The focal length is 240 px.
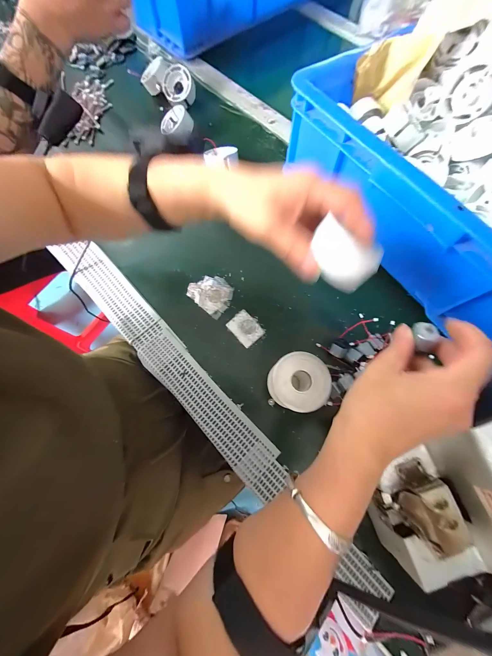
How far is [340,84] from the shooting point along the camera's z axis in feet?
1.04

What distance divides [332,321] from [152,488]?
358 millimetres

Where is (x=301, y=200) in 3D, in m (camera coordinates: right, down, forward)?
(0.042, -0.097, 0.183)

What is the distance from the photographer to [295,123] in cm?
30.8

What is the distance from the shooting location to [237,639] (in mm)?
149

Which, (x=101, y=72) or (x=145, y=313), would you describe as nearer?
(x=145, y=313)

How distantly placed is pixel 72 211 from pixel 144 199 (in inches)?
3.34

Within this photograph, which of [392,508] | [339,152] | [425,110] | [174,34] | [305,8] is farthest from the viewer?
[305,8]

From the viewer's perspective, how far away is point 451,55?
1.006 feet

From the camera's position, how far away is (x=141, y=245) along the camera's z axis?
39.1 cm

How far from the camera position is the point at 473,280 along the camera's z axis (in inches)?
9.61

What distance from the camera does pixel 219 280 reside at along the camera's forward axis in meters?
0.36

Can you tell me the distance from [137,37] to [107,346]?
0.64 m

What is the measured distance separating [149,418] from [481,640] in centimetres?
39.2

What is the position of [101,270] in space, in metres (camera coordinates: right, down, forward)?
(-0.221, -0.087, 0.369)

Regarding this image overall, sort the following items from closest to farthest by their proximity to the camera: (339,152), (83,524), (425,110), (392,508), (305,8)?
(83,524), (392,508), (339,152), (425,110), (305,8)

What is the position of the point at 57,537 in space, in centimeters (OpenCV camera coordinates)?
(-12.0, 13.4, 15.4)

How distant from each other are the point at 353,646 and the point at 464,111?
92.7 centimetres

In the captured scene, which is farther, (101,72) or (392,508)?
(101,72)

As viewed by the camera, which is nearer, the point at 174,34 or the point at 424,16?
the point at 424,16

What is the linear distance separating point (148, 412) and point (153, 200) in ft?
0.93

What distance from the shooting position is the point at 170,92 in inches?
17.39

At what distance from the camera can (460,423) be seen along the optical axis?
15.3cm
